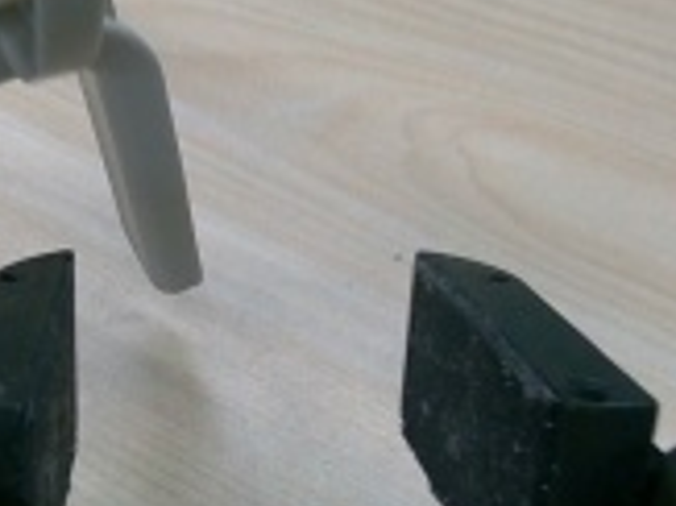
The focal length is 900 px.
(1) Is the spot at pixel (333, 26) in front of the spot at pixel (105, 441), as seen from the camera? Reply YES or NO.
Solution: NO
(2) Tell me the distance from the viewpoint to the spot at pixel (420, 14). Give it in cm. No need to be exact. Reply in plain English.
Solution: Maybe 25 cm.
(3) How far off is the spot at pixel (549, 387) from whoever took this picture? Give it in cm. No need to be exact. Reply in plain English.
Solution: 8 cm or so.
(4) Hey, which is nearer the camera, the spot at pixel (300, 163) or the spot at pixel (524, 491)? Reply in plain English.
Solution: The spot at pixel (524, 491) sits closer.
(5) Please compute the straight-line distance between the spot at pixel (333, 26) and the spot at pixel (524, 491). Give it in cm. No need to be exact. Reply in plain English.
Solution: Roughly 18 cm in a straight line.
